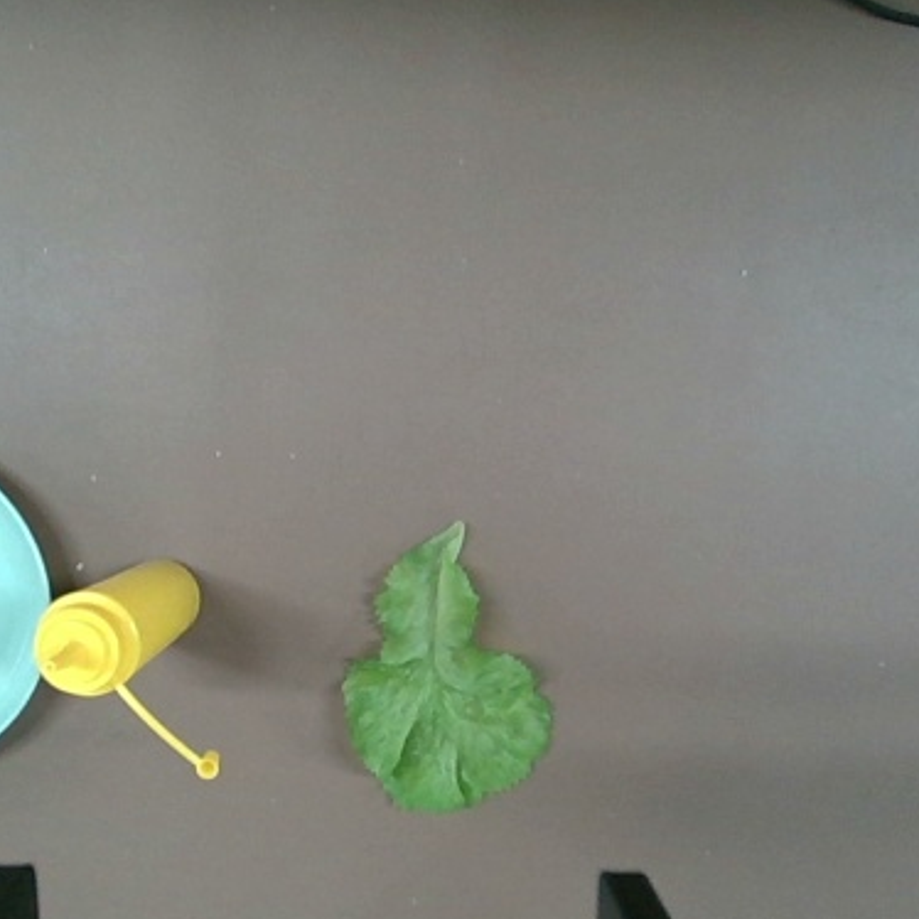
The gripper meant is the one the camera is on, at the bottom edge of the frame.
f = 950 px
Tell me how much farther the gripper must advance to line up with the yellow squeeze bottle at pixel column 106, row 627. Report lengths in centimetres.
25.0 centimetres
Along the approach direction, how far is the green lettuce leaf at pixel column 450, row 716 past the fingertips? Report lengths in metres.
0.387 metres
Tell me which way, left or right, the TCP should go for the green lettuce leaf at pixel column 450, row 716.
right
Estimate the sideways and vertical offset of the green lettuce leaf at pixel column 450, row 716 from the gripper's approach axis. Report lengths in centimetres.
right: 5.0 centimetres; down: 8.5 centimetres
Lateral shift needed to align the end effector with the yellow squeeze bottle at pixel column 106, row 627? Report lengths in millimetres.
left: 109 millimetres
